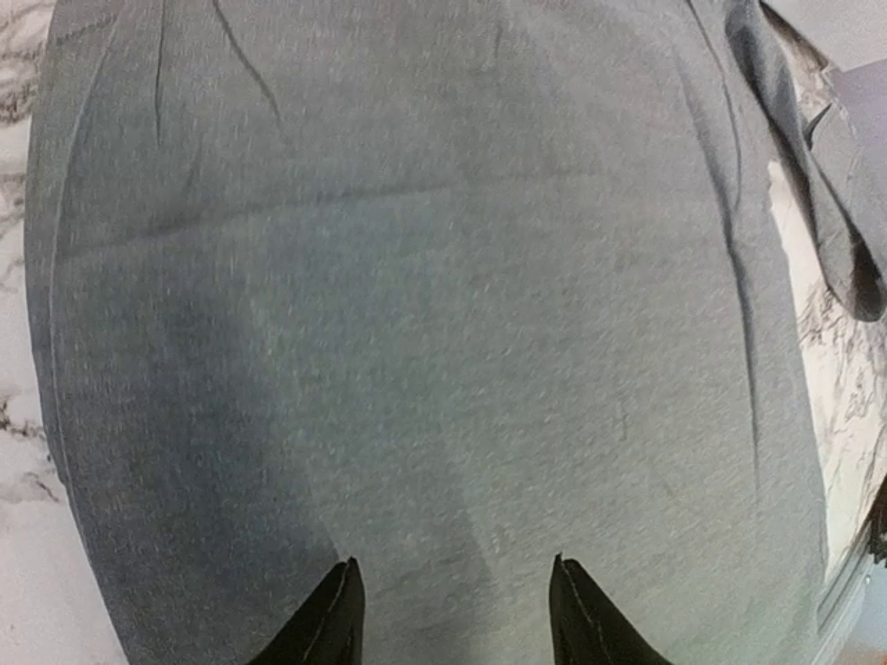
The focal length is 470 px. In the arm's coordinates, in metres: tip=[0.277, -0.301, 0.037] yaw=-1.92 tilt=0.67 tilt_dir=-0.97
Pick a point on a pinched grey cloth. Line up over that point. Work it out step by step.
Pinched grey cloth: pixel (408, 284)
Going straight down, the gripper lands at: (417, 551)
Error right in the image ≈ -0.001 m
Error up in the image ≈ 0.071 m
Image right, in the arm's axes = (cos(yaw), sin(yaw)) = (cos(-1.92), sin(-1.92)) = (-0.342, -0.940)
Image up, in the arm's axes = (-sin(yaw), cos(yaw)) = (0.940, -0.342)
Move = error right · image right + error up · image up = -0.001 · (-0.342, -0.940) + 0.071 · (0.940, -0.342) = (0.067, -0.023) m
Target = tip + move = (0.277, -0.301) + (0.067, -0.023) = (0.344, -0.324) m
Length of the move = √(0.067² + (-0.023)²) = 0.071 m
Already lined up (within 0.02 m)? 0.071 ≥ 0.02, so no
